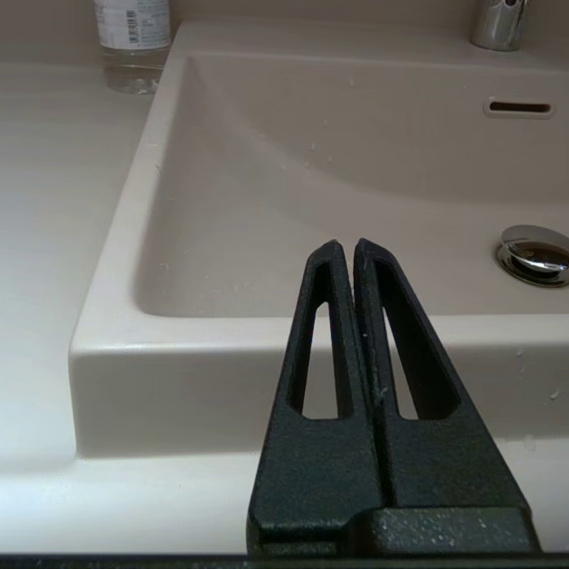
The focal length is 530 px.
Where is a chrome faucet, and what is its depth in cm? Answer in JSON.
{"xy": [505, 25], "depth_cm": 50.9}
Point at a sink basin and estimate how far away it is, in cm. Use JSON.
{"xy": [328, 135], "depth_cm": 47.9}
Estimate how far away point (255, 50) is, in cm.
45.9
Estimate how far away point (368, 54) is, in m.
0.476
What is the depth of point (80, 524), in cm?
18.5
